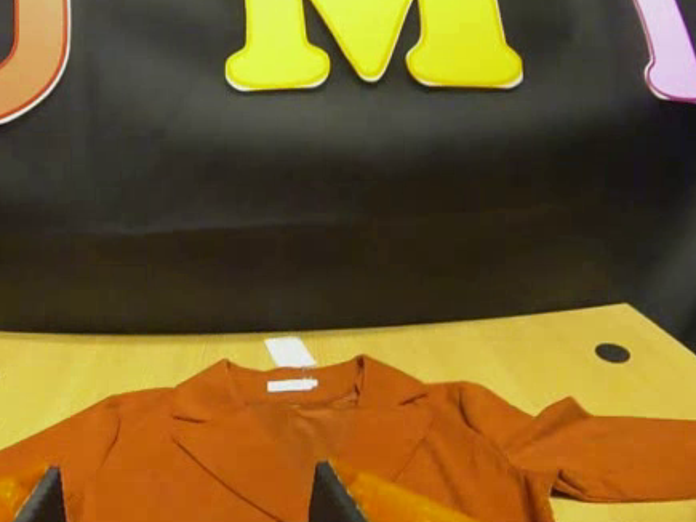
> Is pixel (530, 423) or is pixel (400, 240) the farther one from the camera?
pixel (400, 240)
> What's the camera depth reading for pixel (559, 489)? Measure in millimeters.
357
> quick q: pixel (292, 180) farther from cam than pixel (605, 423)? Write 1 for yes and 0 for no.
1
> How far away does pixel (418, 242) sit from the point where this was shot? Measure in millimeters.
604
